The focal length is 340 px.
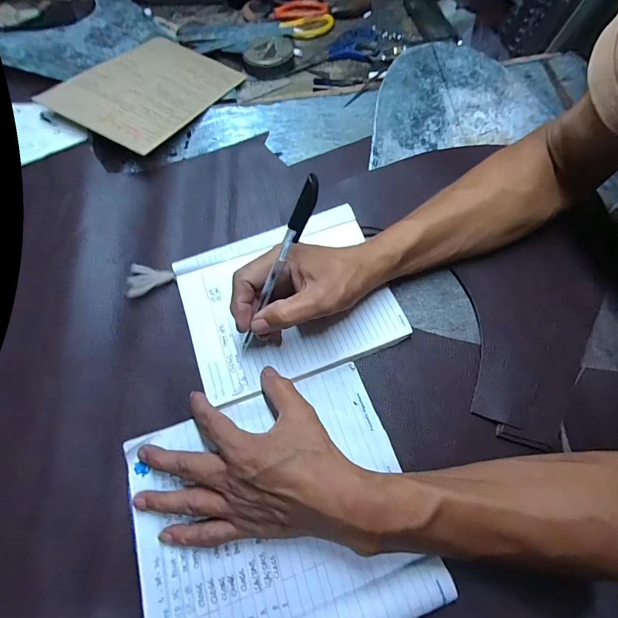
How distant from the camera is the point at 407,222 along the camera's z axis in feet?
1.035

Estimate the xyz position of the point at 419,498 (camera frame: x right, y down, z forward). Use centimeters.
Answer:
(7.1, 12.3, 22.3)

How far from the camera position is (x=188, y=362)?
1.046 feet

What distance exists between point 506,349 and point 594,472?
11.8 centimetres

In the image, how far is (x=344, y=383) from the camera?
31.1 cm

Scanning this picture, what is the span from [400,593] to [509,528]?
9.1 cm

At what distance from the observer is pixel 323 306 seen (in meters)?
0.269

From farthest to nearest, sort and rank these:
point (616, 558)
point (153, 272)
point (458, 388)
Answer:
point (153, 272), point (458, 388), point (616, 558)

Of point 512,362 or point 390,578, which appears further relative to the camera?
point 512,362

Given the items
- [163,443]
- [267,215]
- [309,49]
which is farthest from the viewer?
[309,49]

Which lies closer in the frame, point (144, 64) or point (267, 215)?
point (267, 215)

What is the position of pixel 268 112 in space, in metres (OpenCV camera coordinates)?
(-0.054, -0.263, 0.459)

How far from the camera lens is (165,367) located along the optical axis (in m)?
0.317

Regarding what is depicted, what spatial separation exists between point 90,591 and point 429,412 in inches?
11.54

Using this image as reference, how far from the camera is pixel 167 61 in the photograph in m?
0.484

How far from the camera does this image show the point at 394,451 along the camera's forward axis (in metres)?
0.289

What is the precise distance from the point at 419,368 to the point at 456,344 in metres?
0.045

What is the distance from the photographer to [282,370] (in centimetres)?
31.5

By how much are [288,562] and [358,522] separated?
77 millimetres

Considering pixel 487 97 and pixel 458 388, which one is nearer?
pixel 458 388

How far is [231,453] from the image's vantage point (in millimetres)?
247

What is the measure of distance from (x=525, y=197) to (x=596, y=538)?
0.269 meters

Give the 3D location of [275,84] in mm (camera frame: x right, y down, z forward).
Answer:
(-50, -338, 518)
